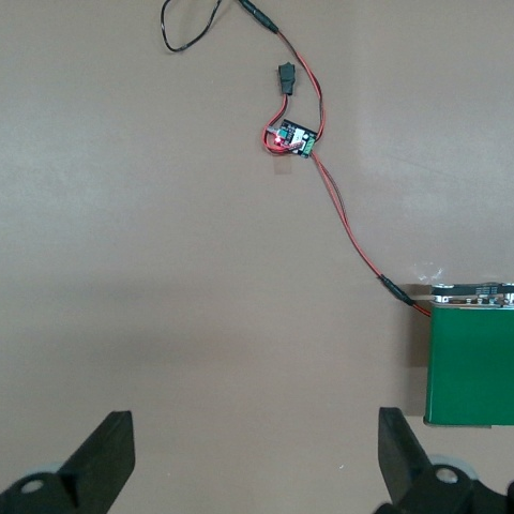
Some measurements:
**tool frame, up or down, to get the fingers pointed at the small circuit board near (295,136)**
up

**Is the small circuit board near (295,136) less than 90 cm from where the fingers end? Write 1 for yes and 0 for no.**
1

